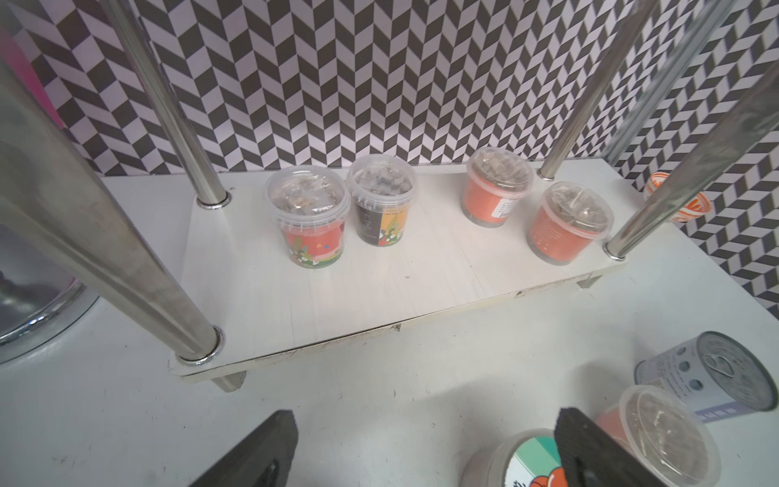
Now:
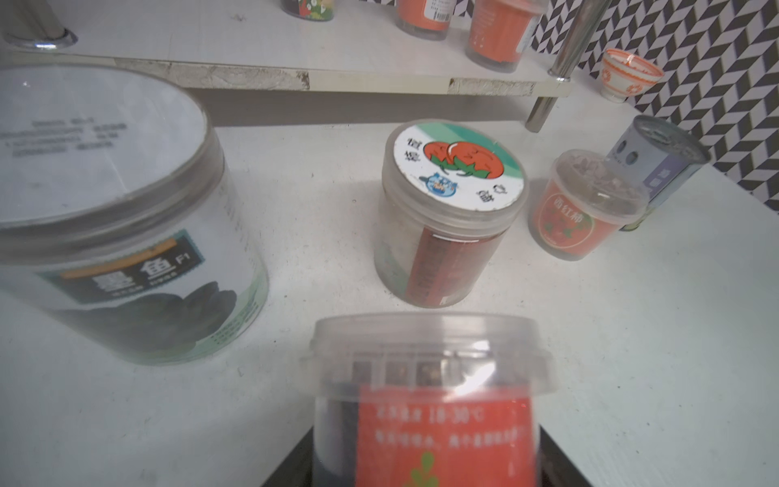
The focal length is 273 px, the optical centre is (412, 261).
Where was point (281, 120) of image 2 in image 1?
hidden
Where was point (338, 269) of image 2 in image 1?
out of view
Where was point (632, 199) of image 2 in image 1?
[702, 467]
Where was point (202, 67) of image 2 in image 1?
[318, 344]
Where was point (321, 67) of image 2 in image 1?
[411, 315]
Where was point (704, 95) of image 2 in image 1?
[752, 223]
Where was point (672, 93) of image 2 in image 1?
[718, 213]
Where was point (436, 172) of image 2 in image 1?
out of view
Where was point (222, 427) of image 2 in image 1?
out of view
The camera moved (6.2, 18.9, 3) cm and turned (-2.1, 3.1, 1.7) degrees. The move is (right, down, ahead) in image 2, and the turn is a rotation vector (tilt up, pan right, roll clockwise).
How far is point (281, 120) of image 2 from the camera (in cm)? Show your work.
Match in image 1: hidden, so can't triangulate
Estimated depth ~ 28.2 cm
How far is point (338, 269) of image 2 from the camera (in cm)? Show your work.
Match in image 1: out of view, so can't triangulate
Estimated depth ~ 19.6 cm
